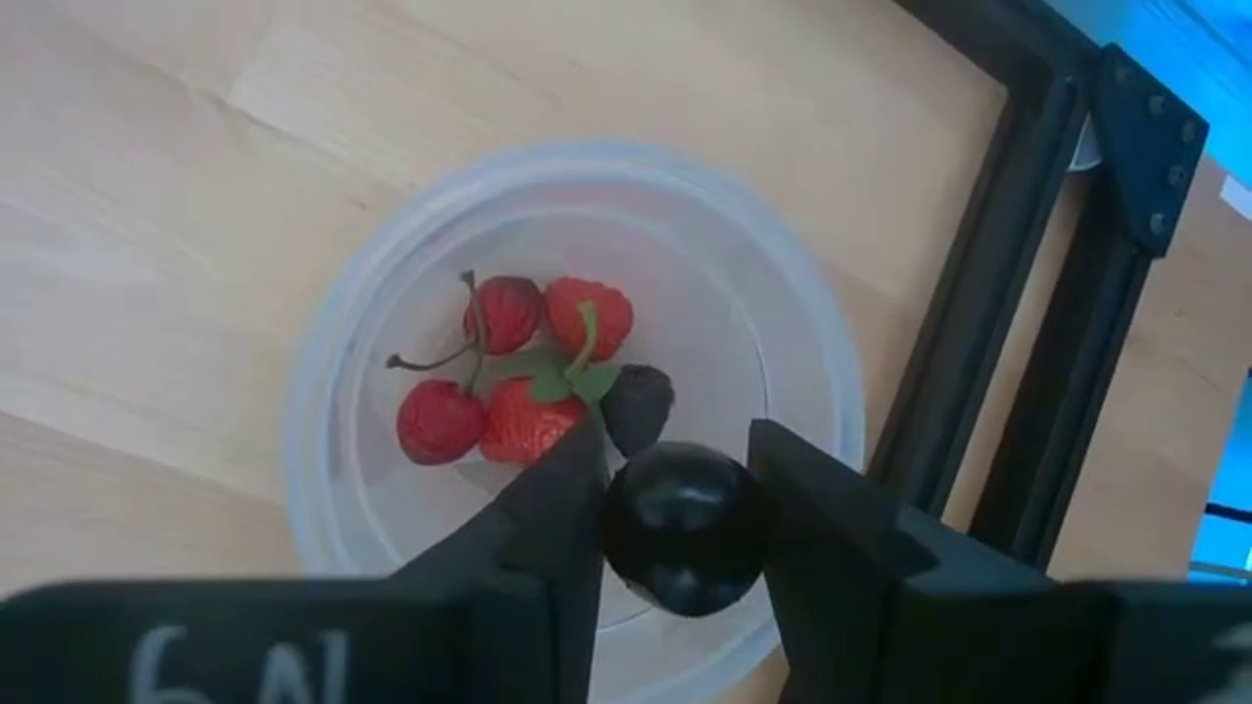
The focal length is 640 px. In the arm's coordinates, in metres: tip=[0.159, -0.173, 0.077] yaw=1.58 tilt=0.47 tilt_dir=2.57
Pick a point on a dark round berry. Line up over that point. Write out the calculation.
Dark round berry: at (689, 517)
Going straight down, the gripper lands at: (686, 457)
Error right in the image ~ -0.007 m
Error up in the image ~ -0.005 m
Image right, in the arm's axes = (cos(yaw), sin(yaw)) = (cos(1.58), sin(1.58)) = (-0.009, 1.000)
Image up, in the arm's axes = (-sin(yaw), cos(yaw)) = (-1.000, -0.009)
Move = error right * image right + error up * image up = -0.007 * (-0.009, 1.000) + (-0.005) * (-1.000, -0.009) = (0.005, -0.007) m
Target = tip + move = (0.159, -0.173) + (0.005, -0.007) = (0.164, -0.180) m
Length of the move = sqrt(0.005**2 + (-0.007)**2) = 0.009 m
Lined up already (within 0.02 m)? 0.009 < 0.02, so yes
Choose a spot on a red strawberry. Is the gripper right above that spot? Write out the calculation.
Red strawberry: at (572, 290)
Going straight down, the gripper lands at: (686, 457)
Error right in the image ~ -0.008 m
Error up in the image ~ 0.037 m
Image right, in the arm's axes = (cos(yaw), sin(yaw)) = (cos(1.58), sin(1.58)) = (-0.009, 1.000)
Image up, in the arm's axes = (-sin(yaw), cos(yaw)) = (-1.000, -0.009)
Move = error right * image right + error up * image up = -0.008 * (-0.009, 1.000) + 0.037 * (-1.000, -0.009) = (-0.037, -0.008) m
Target = tip + move = (0.159, -0.173) + (-0.037, -0.008) = (0.122, -0.181) m
Length of the move = sqrt((-0.037)**2 + (-0.008)**2) = 0.038 m
Lined up (within 0.02 m)? 0.038 >= 0.02, so no
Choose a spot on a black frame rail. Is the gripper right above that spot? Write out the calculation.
Black frame rail: at (1076, 81)
Going straight down, the gripper lands at: (686, 457)
Error right in the image ~ 0.178 m
Error up in the image ~ 0.120 m
Image right, in the arm's axes = (cos(yaw), sin(yaw)) = (cos(1.58), sin(1.58)) = (-0.009, 1.000)
Image up, in the arm's axes = (-sin(yaw), cos(yaw)) = (-1.000, -0.009)
Move = error right * image right + error up * image up = 0.178 * (-0.009, 1.000) + 0.120 * (-1.000, -0.009) = (-0.122, 0.177) m
Target = tip + move = (0.159, -0.173) + (-0.122, 0.177) = (0.037, 0.004) m
Length of the move = sqrt((-0.122)**2 + 0.177**2) = 0.215 m
Lined up (within 0.02 m)? 0.215 >= 0.02, so no
